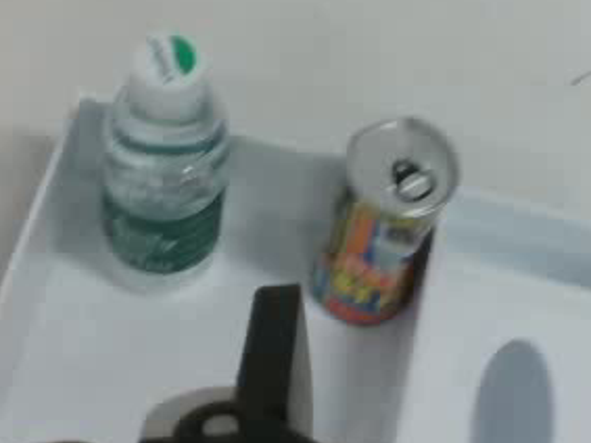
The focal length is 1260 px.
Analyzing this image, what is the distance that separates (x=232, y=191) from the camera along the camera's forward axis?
0.697 meters

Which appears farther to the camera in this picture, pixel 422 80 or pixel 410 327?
pixel 422 80

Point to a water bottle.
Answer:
(163, 176)

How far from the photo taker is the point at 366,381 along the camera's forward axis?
2.206ft

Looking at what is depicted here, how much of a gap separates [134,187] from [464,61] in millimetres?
283

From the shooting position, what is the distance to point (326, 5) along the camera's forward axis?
78.6 cm

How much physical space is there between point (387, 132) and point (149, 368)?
0.597 feet

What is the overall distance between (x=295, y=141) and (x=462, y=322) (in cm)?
17.7

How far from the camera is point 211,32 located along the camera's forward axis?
2.516 feet

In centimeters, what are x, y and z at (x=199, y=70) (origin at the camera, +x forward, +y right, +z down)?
(52.7, -4.0, -6.3)

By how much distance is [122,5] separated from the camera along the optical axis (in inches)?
30.20

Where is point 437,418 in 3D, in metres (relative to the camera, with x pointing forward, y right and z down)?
(0.592, 0.066, 0.092)

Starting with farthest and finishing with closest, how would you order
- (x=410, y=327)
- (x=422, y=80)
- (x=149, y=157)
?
(x=422, y=80) > (x=410, y=327) > (x=149, y=157)

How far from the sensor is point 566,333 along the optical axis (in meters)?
0.619

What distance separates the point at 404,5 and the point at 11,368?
33.2 cm

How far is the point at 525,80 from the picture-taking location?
2.557 ft

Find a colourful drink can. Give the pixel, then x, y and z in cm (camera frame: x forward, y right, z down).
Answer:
(381, 226), at (58.7, 4.0, 0.3)

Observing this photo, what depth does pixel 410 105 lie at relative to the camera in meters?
0.761

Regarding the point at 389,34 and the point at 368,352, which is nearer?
the point at 368,352
